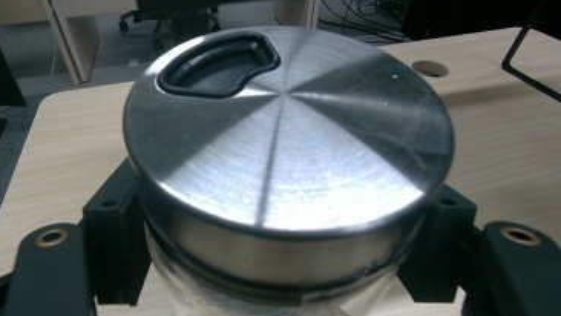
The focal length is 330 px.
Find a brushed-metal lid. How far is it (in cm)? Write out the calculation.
Position in the image: (291, 160)
Endpoints: (126, 137), (444, 177)
Span in the image = √((444 - 126)² + (177 - 137)²) = 321 px
Physical span ≈ 6.0 cm
Distance = focal length · physical span / span in the image = 330 · 6.0 / 321 = 6.2 cm
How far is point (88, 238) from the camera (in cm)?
7.3
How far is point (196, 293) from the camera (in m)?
0.070
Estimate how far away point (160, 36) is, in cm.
201.8
